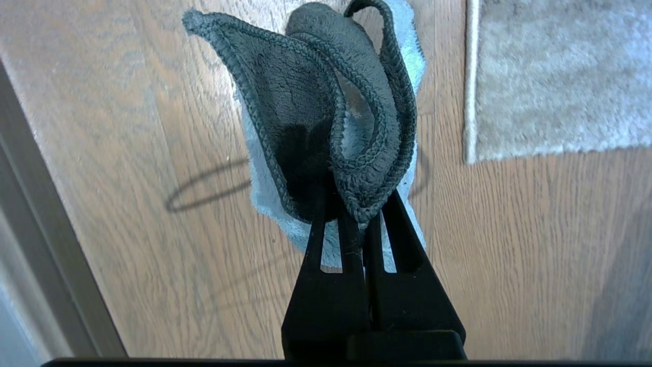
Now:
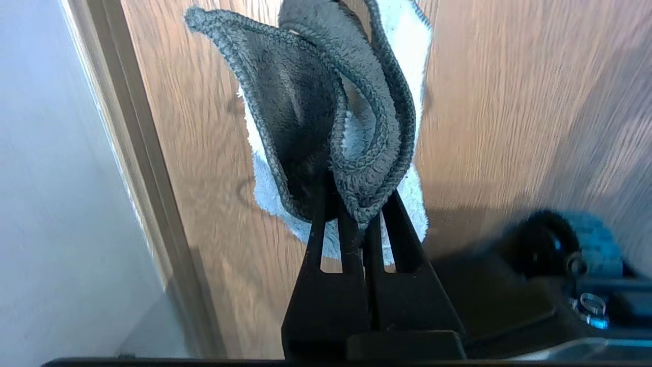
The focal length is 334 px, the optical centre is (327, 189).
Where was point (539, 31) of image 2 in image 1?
[549, 206]
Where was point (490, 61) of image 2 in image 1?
[501, 239]
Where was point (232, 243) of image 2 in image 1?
out of view
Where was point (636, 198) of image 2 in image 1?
out of view
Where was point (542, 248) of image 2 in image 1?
out of view
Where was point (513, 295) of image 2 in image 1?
out of view
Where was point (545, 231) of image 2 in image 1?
out of view
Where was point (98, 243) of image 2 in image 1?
out of view
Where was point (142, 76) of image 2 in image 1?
[107, 303]
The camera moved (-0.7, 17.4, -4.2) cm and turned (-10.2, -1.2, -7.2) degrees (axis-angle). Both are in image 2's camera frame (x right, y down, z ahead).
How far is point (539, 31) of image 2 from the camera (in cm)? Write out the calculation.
In image 1: (549, 206)
Lens distortion: small
Corrected for the turn = (549, 206) rotated by (10.2, 1.2, 7.2) degrees = (559, 175)
Shift in y = 175 - 31 = 144 px
Pixels from centre = 175 - 189 = -14 px
Depth = (focal length * move down - pixels from centre * move ahead) / shift = (334 * 17.4 - (-14) * (-4.2)) / 144 = (5811.6 - 58.8) / 144 = 5752.8 / 144 = 40.0 cm
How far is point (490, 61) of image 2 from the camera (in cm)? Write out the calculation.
In image 1: (501, 239)
Lens distortion: small
Corrected for the turn = (501, 239) rotated by (10.2, 1.2, 7.2) degrees = (503, 201)
Shift in y = 201 - 61 = 140 px
Pixels from centre = 201 - 189 = 12 px
Depth = (focal length * move down - pixels from centre * move ahead) / shift = (334 * 17.4 - 12 * (-4.2)) / 140 = (5811.6 - (-50.4)) / 140 = 5862 / 140 = 41.9 cm
